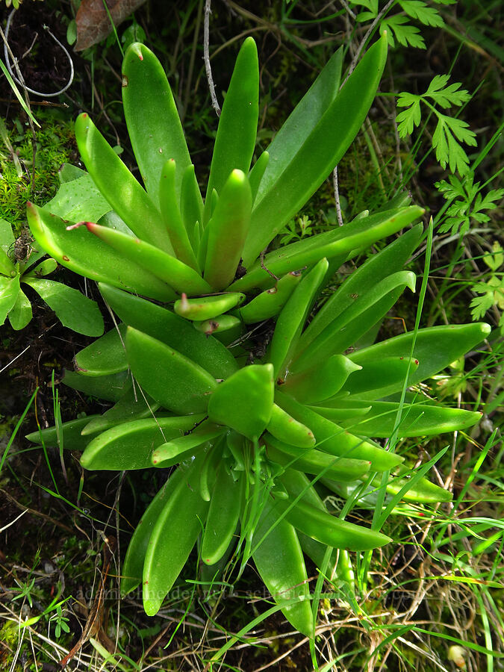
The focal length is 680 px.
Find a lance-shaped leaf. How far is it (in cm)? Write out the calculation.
Location: (313, 153)
Endpoints: (243, 263), (384, 39)
Size in the image = √((384 - 243)² + (263 - 39)²) = 265 px
Actual size ≈ 11.1 cm
Distance = focal length × actual size / size in the image = 680 × 11.1 / 265 = 28.5 cm
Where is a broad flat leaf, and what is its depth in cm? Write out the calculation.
Location: (92, 255)
Endpoints: (28, 219), (172, 299)
Size in the image = √((172 - 28)² + (299 - 219)²) = 165 px
Actual size ≈ 6.5 cm
Distance = focal length × actual size / size in the image = 680 × 6.5 / 165 = 26.8 cm
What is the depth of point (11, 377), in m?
0.318
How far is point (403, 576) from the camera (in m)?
0.342
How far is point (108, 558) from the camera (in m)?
0.316
